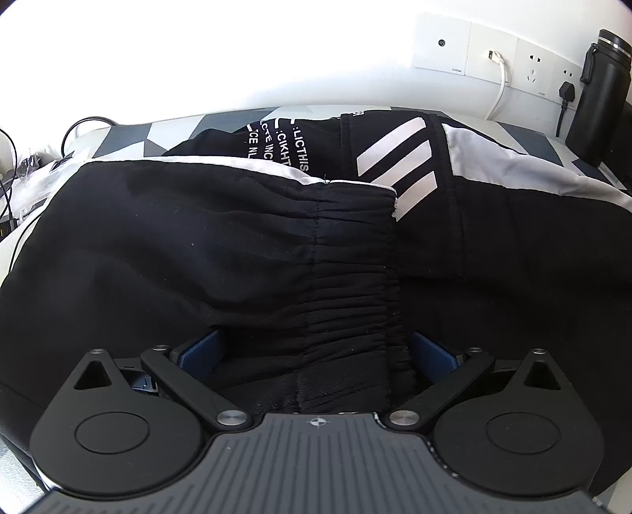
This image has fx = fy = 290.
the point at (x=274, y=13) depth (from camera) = 277 mm
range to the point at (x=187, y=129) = 330 mm
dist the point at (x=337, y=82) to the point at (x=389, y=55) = 84 mm
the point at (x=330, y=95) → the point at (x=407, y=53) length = 128 mm
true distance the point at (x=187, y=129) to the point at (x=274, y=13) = 196 mm
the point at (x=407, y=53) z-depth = 317 mm
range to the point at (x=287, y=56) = 327 mm
